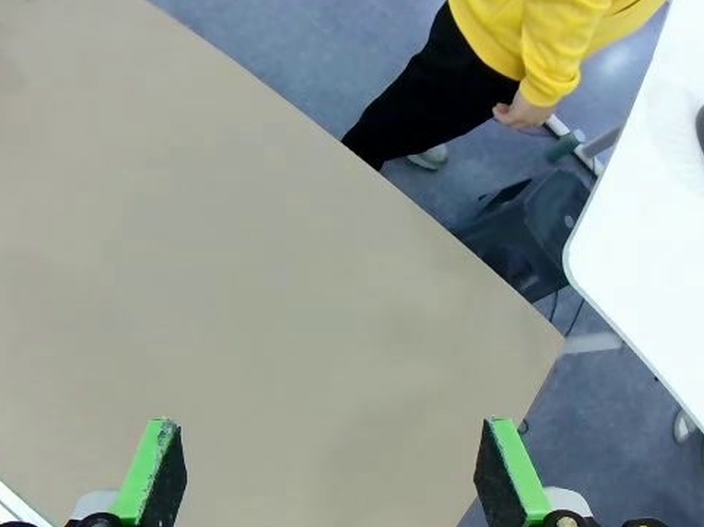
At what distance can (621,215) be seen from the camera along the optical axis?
0.820 m

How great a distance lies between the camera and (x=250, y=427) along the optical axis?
58.2 cm

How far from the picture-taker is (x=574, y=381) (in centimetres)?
174.8

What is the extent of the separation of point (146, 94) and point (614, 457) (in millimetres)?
1927

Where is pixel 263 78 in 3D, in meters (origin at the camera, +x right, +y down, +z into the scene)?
(-0.281, -0.610, 1.643)

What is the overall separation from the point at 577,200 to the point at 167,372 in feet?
3.957

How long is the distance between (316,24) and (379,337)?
1.461 metres

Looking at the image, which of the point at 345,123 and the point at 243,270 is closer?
the point at 243,270

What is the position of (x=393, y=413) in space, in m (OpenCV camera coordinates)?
(0.053, 0.185, 0.633)

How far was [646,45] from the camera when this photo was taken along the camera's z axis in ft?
7.415

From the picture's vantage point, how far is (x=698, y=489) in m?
1.843

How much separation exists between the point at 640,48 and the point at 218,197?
2.497 metres

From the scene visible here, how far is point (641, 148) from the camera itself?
0.875 meters

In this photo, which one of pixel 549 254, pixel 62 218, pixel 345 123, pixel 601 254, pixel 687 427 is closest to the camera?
pixel 62 218

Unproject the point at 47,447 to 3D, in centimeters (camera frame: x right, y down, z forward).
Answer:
(-34.8, 20.9, 50.9)

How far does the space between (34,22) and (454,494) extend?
2.878 feet

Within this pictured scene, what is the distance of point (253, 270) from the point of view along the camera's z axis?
0.623m

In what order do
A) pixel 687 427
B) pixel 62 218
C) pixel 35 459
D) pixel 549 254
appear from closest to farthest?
pixel 35 459 → pixel 62 218 → pixel 549 254 → pixel 687 427

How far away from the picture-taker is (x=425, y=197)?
5.701ft

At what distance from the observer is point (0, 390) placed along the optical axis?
0.506 metres

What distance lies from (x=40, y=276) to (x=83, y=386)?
141 millimetres

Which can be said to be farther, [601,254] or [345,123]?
[345,123]

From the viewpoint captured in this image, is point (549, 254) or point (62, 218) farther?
point (549, 254)
